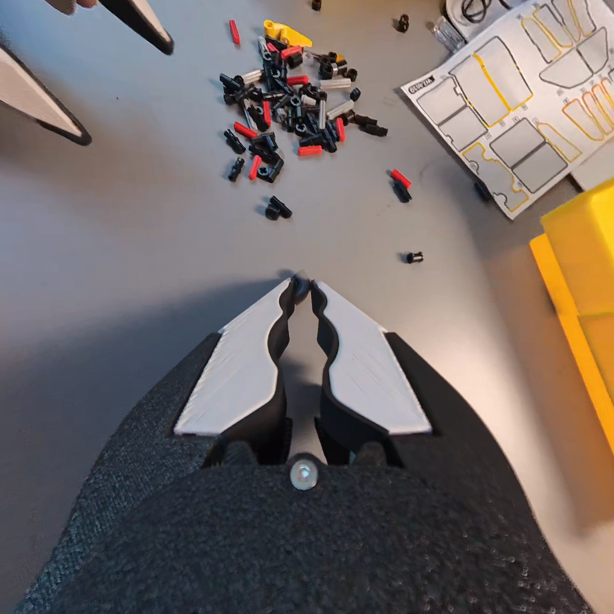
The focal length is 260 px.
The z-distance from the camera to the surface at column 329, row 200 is 0.172 m.
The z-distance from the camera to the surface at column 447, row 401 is 0.070 m.
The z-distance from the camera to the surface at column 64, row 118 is 0.102 m.
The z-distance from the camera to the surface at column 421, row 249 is 0.175 m.
